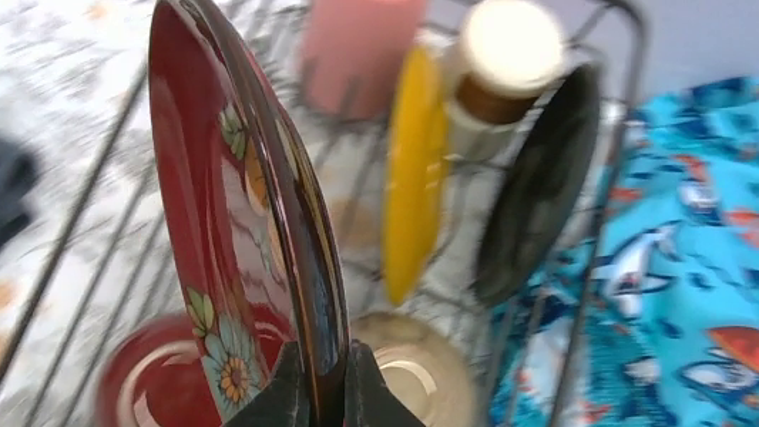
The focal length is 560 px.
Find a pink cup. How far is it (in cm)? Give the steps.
Location: (368, 12)
Edges: (315, 3), (414, 39)
Apparent size = sqrt((414 - 315)**2 + (39 - 3)**2) = 105 px
Actual size ~ 6.2 cm
Depth = focal length * actual size / apparent size = 560 * 6.2 / 105 = 33.1 cm
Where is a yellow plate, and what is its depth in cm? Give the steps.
Location: (415, 175)
Edges: (404, 296), (426, 49)
Apparent size = sqrt((426 - 404)**2 + (296 - 49)**2) = 248 px
Actual size ~ 12.7 cm
Depth = focal length * actual size / apparent size = 560 * 12.7 / 248 = 28.7 cm
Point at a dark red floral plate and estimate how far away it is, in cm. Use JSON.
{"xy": [244, 207], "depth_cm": 17.2}
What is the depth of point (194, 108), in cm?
17.8
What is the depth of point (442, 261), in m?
0.404
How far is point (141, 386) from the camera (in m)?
0.277
